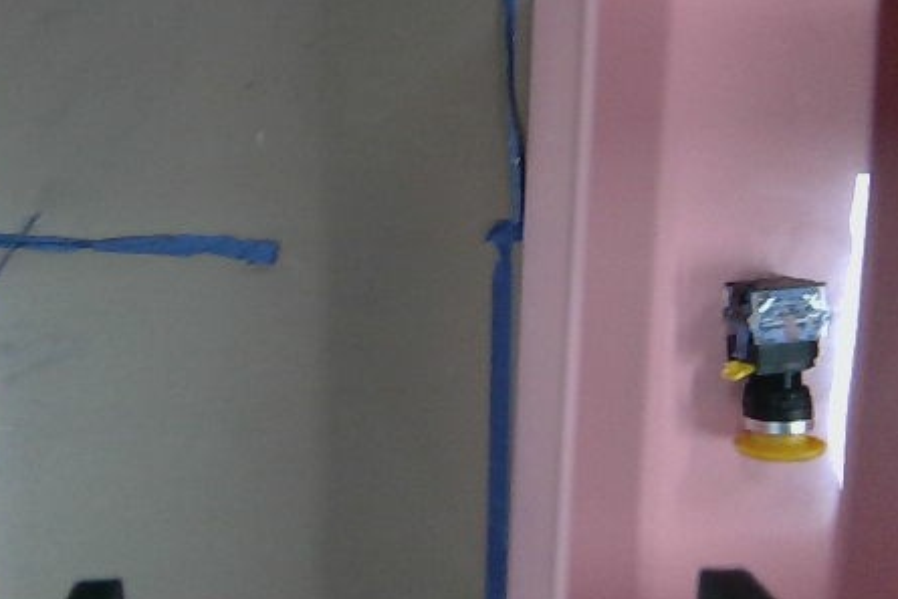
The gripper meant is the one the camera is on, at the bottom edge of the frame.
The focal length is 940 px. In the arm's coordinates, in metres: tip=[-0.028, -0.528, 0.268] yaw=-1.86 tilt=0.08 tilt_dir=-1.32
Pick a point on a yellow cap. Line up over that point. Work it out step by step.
Yellow cap: at (759, 446)
Spot straight below the gripper: (326, 349)
Offset right in the picture ≈ 0.188 m
Offset up in the picture ≈ -0.046 m
Picture right, in the arm's axes = (cos(yaw), sin(yaw)) = (cos(-1.86), sin(-1.86)) = (-0.285, -0.958)
Picture up, in the arm's axes = (-sin(yaw), cos(yaw)) = (0.958, -0.285)
Move = offset right · picture right + offset up · picture up = 0.188 · (-0.285, -0.958) + (-0.046) · (0.958, -0.285) = (-0.098, -0.167) m
Goal = tip + move = (-0.028, -0.528) + (-0.098, -0.167) = (-0.126, -0.695) m
Length of the move = √((-0.098)² + (-0.167)²) = 0.194 m
Lined up already (within 0.02 m)? 0.194 ≥ 0.02, so no
